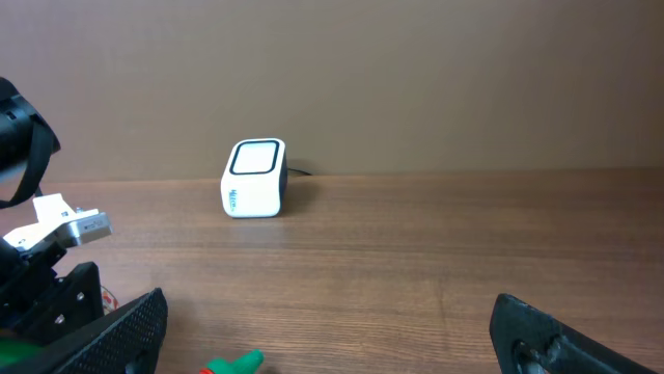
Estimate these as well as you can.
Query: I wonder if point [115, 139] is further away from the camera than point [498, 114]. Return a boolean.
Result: True
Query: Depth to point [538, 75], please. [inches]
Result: 20.8 inches
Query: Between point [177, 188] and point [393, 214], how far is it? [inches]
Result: 16.1 inches
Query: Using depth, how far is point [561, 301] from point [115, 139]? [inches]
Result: 29.8 inches
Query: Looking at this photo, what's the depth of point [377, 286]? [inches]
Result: 14.2 inches
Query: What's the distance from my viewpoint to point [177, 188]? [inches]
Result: 25.1 inches
